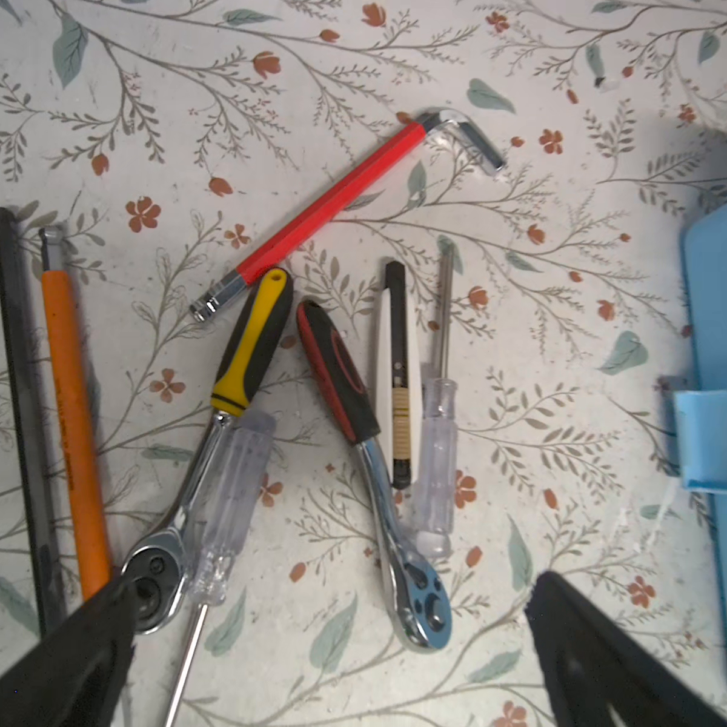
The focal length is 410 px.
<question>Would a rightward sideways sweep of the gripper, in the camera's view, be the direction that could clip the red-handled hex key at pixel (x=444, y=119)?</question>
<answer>Yes</answer>
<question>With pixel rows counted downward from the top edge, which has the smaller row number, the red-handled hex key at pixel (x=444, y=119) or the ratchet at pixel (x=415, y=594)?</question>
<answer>The red-handled hex key</answer>
